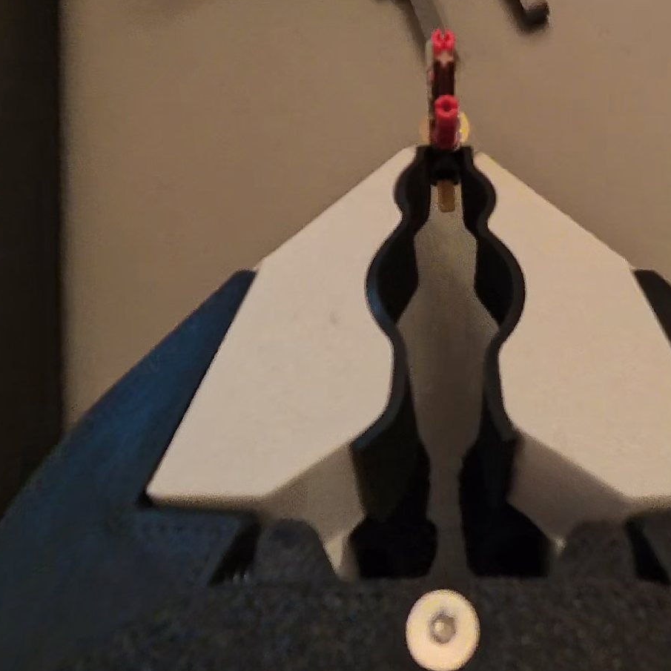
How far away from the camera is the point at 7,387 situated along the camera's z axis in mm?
217

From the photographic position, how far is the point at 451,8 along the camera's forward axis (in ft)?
0.627

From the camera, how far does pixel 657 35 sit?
157mm

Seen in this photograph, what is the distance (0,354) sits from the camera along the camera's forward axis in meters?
0.218

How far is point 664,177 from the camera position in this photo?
5.98 inches

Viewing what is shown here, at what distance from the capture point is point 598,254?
0.091 metres

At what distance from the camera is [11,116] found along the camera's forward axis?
0.245m

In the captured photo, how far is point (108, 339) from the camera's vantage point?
22.5cm

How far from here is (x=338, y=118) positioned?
7.99 inches
